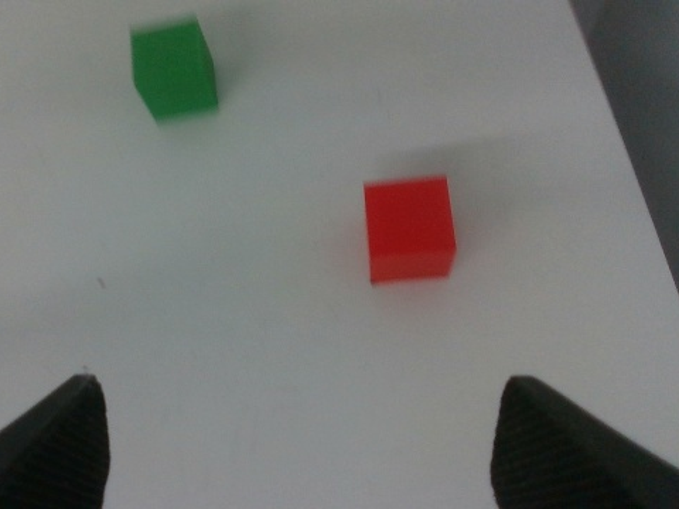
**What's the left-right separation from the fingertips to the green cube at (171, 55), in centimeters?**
7.3 cm left.

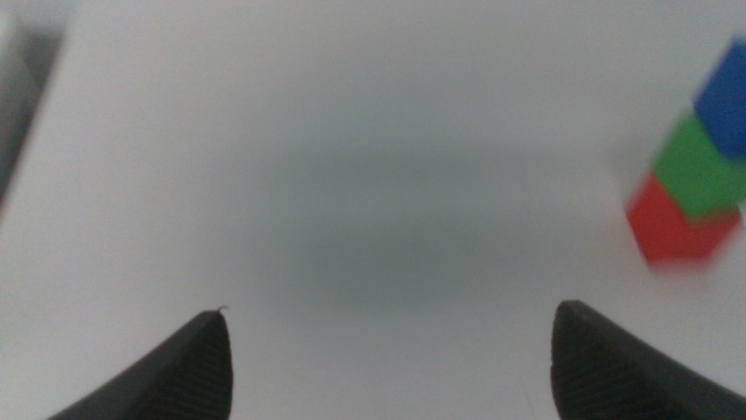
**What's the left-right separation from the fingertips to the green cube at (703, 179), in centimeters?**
21.1 cm right.

